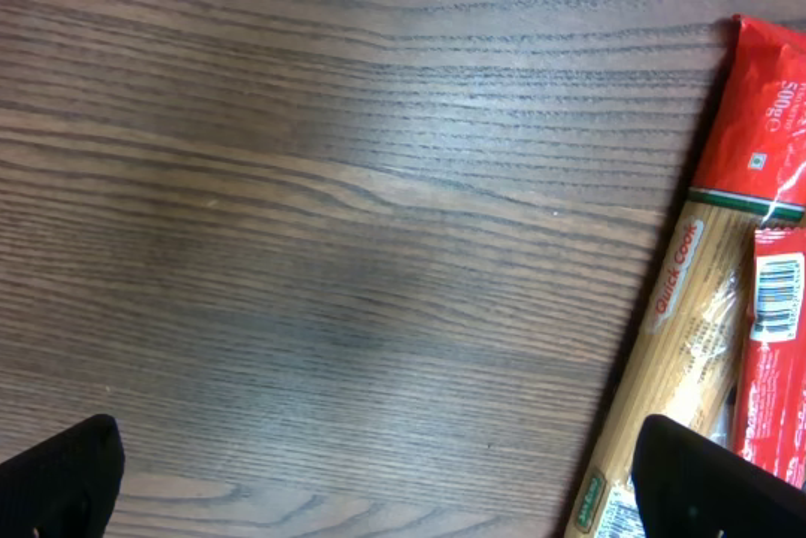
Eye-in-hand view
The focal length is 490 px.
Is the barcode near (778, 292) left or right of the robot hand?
right
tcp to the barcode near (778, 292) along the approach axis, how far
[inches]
3.3 inches
